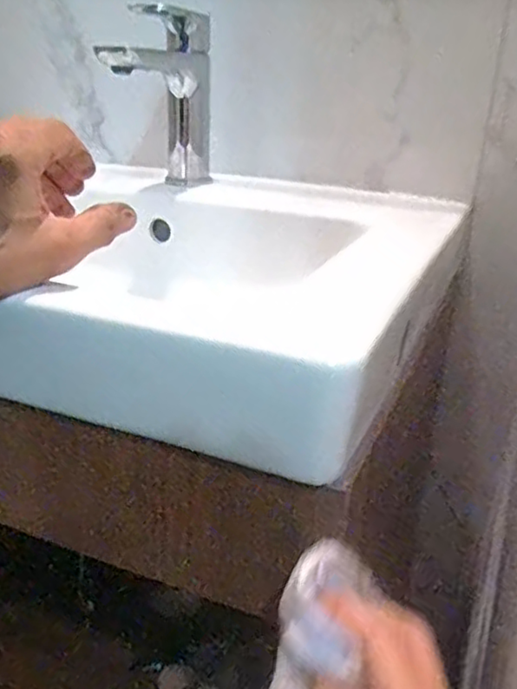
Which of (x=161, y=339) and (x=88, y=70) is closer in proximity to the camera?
(x=161, y=339)

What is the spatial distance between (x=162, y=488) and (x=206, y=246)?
1.119ft

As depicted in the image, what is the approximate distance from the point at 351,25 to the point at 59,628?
751 mm

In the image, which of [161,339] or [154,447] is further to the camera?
[154,447]

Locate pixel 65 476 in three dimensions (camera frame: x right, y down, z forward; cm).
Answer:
(-23.1, 15.8, 77.6)

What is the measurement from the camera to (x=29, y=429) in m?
0.72

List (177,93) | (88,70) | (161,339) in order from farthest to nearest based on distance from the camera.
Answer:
(88,70) > (177,93) > (161,339)

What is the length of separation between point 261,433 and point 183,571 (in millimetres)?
586

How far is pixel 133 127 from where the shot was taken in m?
0.75

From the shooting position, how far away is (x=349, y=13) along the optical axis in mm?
632

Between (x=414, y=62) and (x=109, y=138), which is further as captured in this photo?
(x=109, y=138)

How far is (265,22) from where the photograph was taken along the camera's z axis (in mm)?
689

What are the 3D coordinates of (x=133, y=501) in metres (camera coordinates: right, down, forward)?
(-0.157, 0.196, 0.811)

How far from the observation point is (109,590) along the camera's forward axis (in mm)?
814

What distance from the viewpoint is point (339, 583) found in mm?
283

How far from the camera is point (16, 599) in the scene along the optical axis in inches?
30.23

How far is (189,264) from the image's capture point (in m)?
0.65

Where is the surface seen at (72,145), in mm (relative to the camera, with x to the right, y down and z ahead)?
(-102, -109, 357)

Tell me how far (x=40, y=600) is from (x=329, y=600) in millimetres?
616

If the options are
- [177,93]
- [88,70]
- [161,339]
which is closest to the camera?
[161,339]

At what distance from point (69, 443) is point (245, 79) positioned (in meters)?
0.46

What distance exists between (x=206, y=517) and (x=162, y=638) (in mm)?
159

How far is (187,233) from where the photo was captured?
2.068 ft
